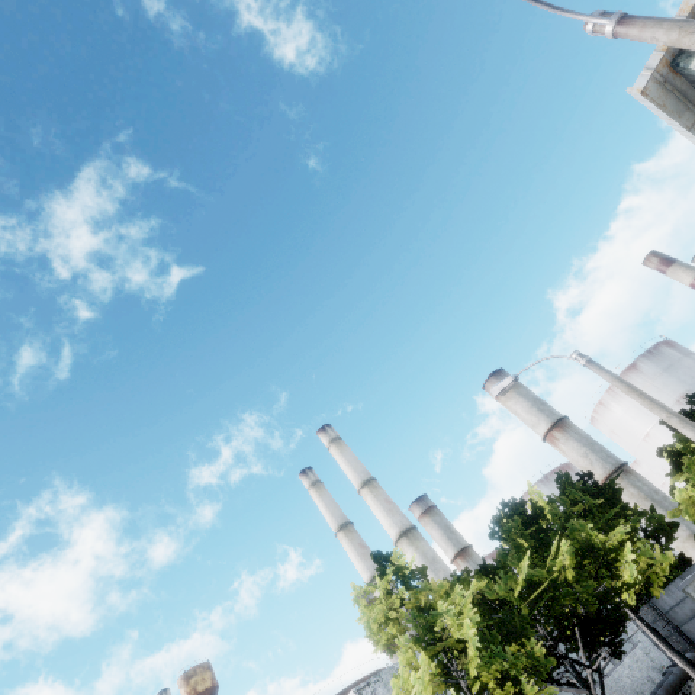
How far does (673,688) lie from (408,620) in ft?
56.2

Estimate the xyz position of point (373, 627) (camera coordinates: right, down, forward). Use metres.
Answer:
(0.83, 9.68, 15.94)

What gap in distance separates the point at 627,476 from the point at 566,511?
203ft

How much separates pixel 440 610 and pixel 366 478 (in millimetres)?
32950

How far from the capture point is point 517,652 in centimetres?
1549

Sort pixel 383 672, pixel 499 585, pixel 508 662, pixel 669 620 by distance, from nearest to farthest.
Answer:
pixel 508 662 → pixel 499 585 → pixel 383 672 → pixel 669 620

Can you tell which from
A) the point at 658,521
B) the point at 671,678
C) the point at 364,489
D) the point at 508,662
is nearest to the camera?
the point at 508,662

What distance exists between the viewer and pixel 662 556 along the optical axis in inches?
856

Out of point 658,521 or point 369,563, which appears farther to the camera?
point 369,563

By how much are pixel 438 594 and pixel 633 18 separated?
630 inches

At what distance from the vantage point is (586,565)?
18158 millimetres

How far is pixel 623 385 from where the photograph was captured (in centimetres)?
1228

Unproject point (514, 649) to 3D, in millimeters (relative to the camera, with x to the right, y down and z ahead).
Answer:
(5205, 9604, 15067)

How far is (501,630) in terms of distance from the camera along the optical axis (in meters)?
15.8

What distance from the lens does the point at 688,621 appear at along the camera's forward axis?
2953 centimetres

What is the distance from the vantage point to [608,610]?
53.0 feet

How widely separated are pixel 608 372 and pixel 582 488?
1273cm

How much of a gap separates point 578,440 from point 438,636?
73.1 metres

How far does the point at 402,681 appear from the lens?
14.1 m

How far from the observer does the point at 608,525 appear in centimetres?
2134

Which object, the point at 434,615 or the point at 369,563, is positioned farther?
the point at 369,563

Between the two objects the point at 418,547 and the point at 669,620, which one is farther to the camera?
the point at 418,547

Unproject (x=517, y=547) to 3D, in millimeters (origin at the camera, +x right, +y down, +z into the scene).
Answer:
(6524, 7870, 18658)
